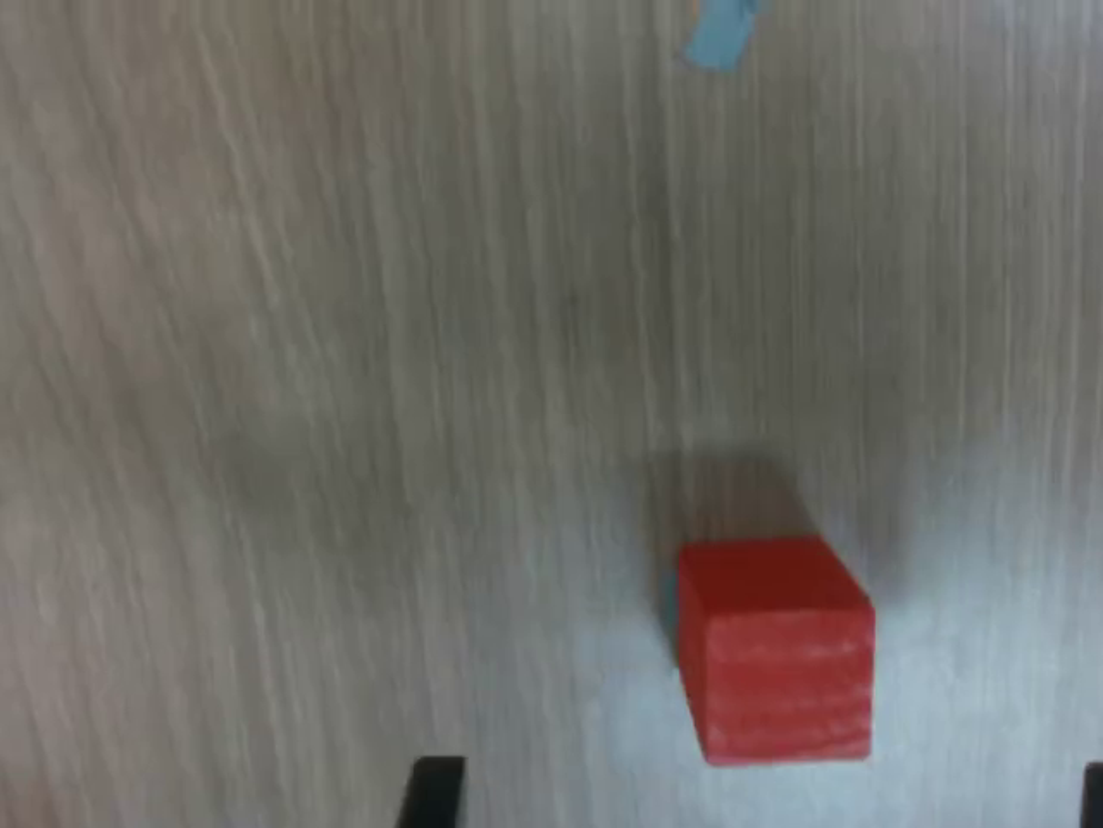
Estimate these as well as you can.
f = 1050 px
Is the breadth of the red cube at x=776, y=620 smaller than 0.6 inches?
No.
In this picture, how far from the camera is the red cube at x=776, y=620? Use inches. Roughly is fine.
6 inches.
